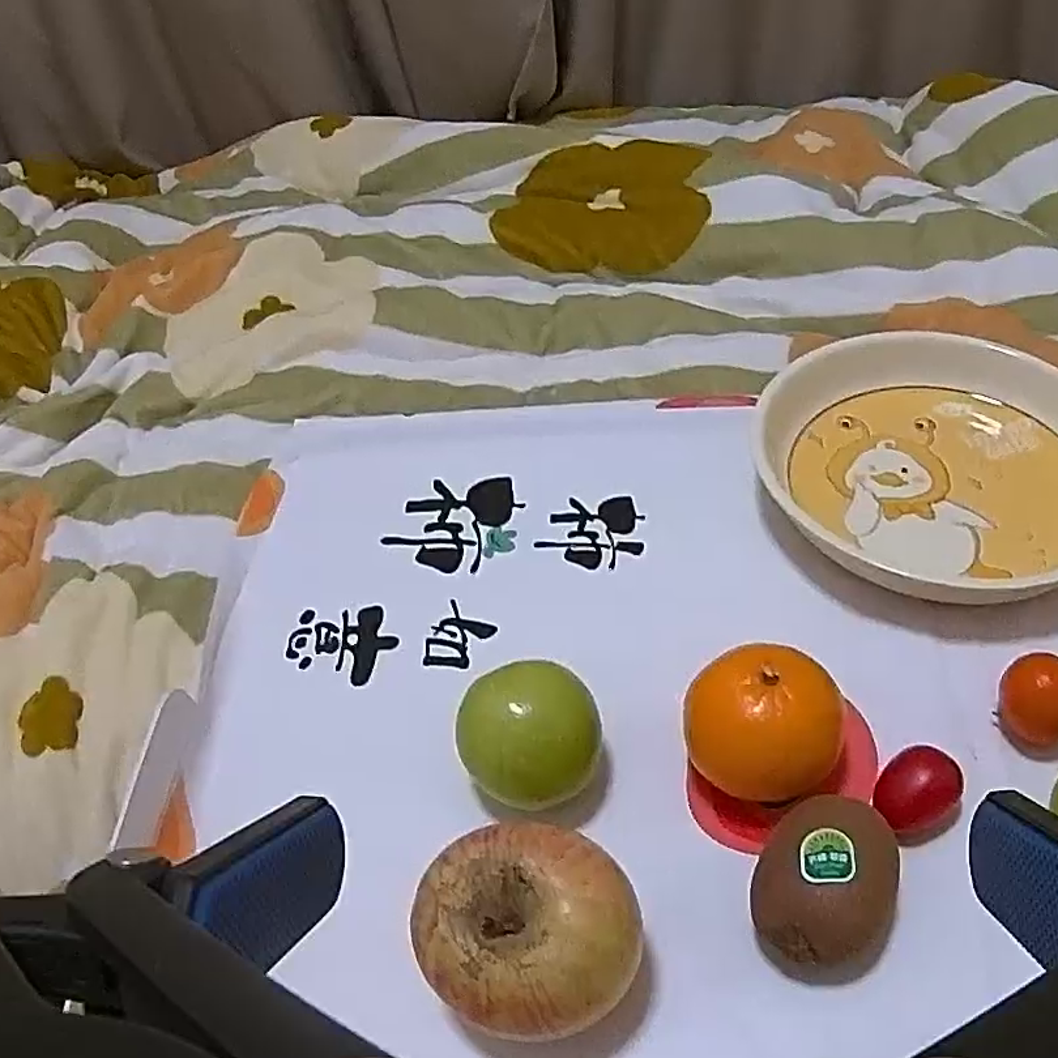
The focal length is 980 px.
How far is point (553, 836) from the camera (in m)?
0.292
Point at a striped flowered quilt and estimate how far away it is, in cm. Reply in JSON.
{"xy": [435, 291], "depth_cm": 94.5}
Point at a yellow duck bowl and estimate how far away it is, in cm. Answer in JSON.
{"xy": [947, 483], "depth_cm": 47.2}
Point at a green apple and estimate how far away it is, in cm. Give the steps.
Pixel: (530, 732)
Endpoints: (457, 754), (599, 718)
Size in pixels = √((599 − 457)² + (754 − 718)²) = 146 px
Actual size ≈ 5.3 cm
Depth = focal length × actual size / size in pixels = 980 × 5.3 / 146 = 35.6 cm
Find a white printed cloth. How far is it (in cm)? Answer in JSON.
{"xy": [670, 513], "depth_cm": 47.5}
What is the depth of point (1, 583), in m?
0.728
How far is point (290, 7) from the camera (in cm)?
117.2
